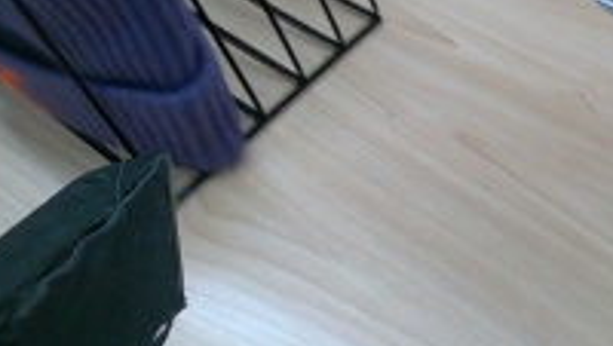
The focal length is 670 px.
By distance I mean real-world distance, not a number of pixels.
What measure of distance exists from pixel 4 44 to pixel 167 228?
261 millimetres

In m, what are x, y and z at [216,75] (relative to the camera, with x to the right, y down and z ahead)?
(-0.037, -0.042, 0.291)

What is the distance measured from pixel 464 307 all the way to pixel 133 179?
222 mm

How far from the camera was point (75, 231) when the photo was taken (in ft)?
0.245

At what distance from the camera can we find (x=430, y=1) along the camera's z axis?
1.267 feet

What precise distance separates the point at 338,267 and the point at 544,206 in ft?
0.330

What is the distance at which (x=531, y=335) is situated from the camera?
10.68 inches

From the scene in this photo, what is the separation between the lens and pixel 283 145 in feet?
1.111

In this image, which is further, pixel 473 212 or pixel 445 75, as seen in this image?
pixel 445 75

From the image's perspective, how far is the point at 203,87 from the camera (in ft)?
0.940

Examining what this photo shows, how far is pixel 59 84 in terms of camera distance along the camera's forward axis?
0.991ft

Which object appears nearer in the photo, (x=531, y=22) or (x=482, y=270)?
(x=482, y=270)

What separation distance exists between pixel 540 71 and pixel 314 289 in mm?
171

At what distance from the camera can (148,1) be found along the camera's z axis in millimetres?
255

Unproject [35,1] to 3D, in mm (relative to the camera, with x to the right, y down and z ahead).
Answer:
(-97, -63, 257)

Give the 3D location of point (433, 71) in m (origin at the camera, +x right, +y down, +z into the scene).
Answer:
(0.070, -0.055, 0.355)

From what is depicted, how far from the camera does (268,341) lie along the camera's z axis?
0.285 m

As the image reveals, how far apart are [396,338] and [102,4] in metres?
0.173

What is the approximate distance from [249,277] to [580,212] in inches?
6.07

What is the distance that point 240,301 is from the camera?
0.296 m

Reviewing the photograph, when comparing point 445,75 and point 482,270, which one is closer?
point 482,270

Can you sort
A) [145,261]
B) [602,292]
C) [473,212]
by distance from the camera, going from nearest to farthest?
[145,261] → [602,292] → [473,212]

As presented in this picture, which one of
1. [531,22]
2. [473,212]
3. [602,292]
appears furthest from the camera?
[531,22]
